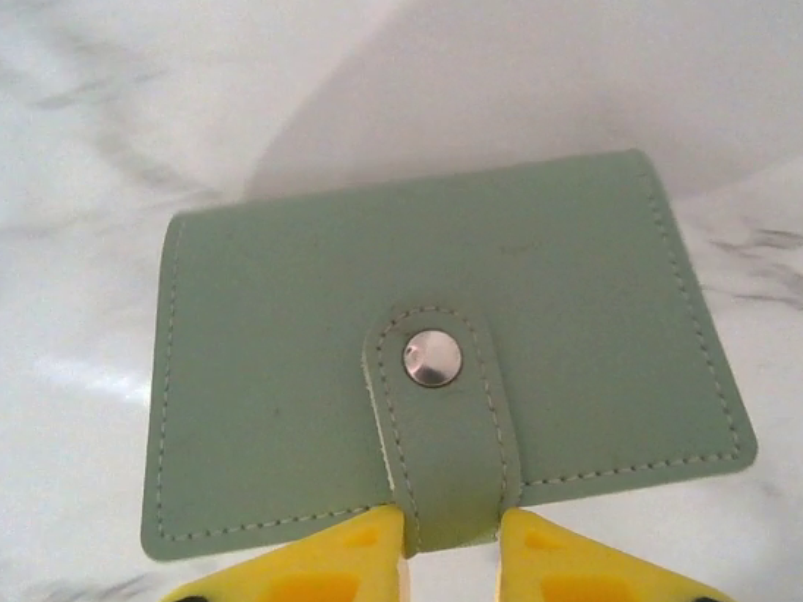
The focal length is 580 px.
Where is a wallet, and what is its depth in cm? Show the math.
Location: (449, 328)
Edges: (153, 402), (713, 325)
Size in pixels = √((713 − 153)² + (402 − 325)²) = 565 px
Actual size ≈ 10.4 cm
Distance from the camera = focal length × actual size ÷ size in pixels = 580 × 10.4 ÷ 565 = 10.7 cm
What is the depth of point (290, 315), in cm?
11.0
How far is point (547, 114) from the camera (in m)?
0.138
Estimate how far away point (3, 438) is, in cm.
15.4
